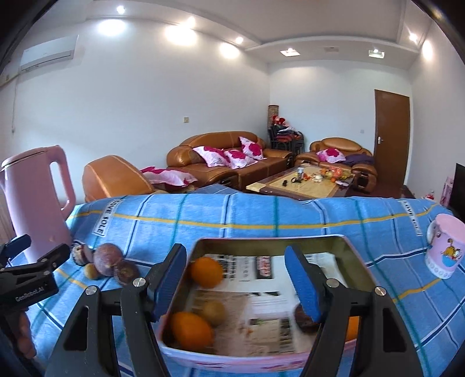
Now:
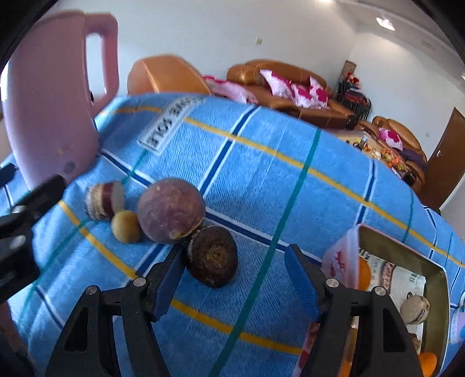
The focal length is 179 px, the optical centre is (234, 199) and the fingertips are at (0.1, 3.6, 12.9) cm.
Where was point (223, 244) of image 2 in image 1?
[128, 266]
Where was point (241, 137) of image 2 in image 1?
[141, 217]
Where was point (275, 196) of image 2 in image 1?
[162, 243]
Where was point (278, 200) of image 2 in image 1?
[164, 244]
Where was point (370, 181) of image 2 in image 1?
[224, 211]
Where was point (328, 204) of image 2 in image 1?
[195, 237]
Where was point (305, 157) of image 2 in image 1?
[175, 216]
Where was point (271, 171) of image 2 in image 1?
[158, 230]
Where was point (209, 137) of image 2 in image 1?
[126, 221]
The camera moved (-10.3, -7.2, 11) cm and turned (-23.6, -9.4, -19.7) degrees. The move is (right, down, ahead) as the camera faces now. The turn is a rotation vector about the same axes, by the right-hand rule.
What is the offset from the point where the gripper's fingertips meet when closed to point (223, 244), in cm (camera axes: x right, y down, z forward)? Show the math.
Match in image 1: (128, 266)
Lens distortion: too large to triangulate
Estimated depth ~ 11.4 cm
Right of the camera = (x - centre x) * depth / focal length = (223 - 234) * 11.4 / 179 = -0.7 cm
Down from the camera = (y - centre y) * depth / focal length = (244 - 199) * 11.4 / 179 = 2.9 cm
Offset = (right, down, depth) - fingertips = (-0.7, 2.9, 11.4) - (0.1, 3.6, 12.9) = (-0.8, -0.7, -1.5) cm
If I closed now, would that point be between the fingertips? maybe
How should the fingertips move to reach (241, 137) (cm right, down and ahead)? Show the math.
Match in image 1: (141, 217)
Lens distortion: too large to triangulate
Estimated depth ~ 17.2 cm
Right of the camera ~ 0.7 cm
Down from the camera ~ -6.3 cm
Offset = (right, down, depth) - fingertips = (0.7, -6.3, 17.2) - (0.1, 3.6, 12.9) = (0.6, -9.9, 4.3) cm
If I closed now, would that point be between the fingertips? no
